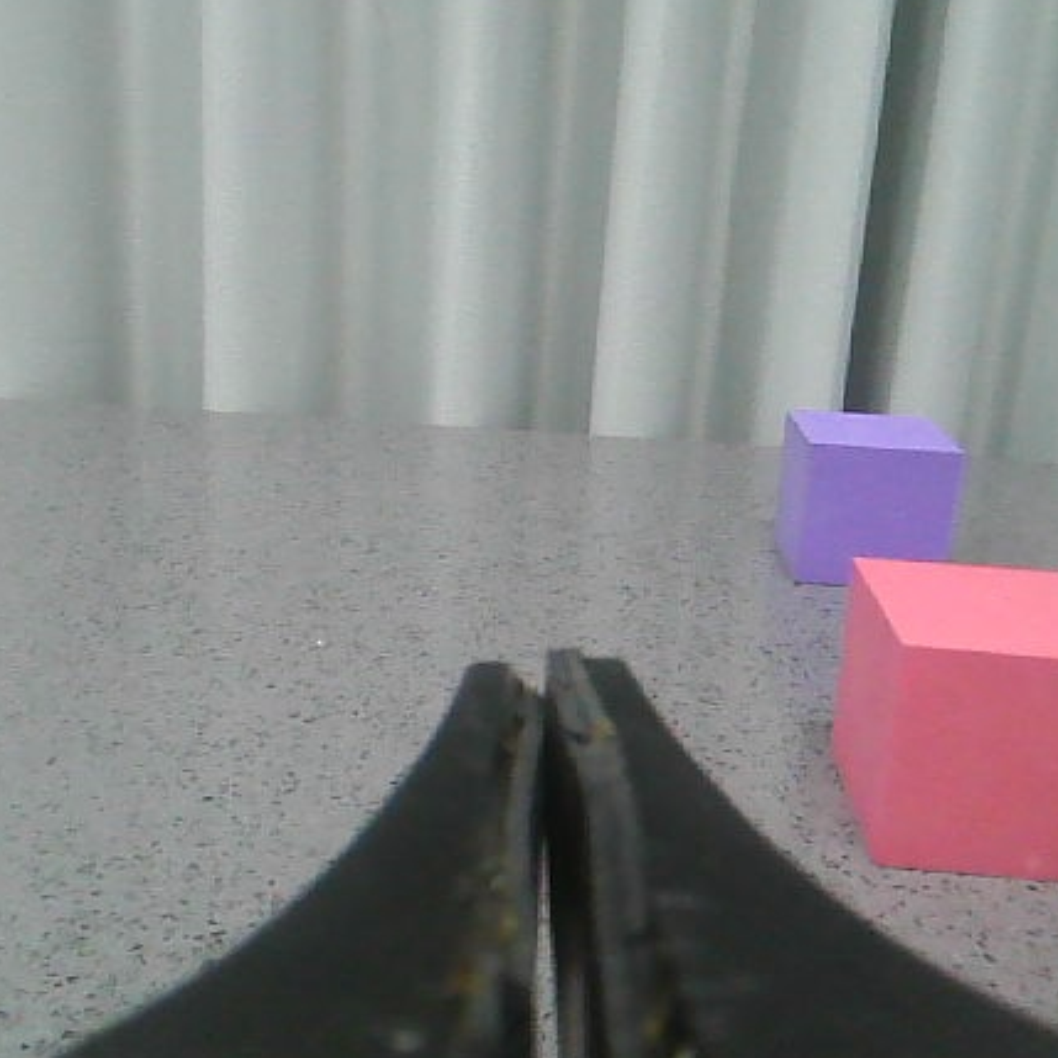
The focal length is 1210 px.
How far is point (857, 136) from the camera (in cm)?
67.1
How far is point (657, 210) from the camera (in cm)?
68.4
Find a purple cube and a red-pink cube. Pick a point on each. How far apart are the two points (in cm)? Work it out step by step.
Purple cube: pixel (869, 489), depth ≈ 47.9 cm
Red-pink cube: pixel (995, 694), depth ≈ 28.9 cm
Difference in the image plane ≈ 5.0 cm
Depth difference = 47.9 - 28.9 = 19.0 cm
Straight-line distance = √(difference in the image plane² + depth difference²) = √(5.0² + 19.0²) = 19.6 cm
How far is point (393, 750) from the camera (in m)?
0.344
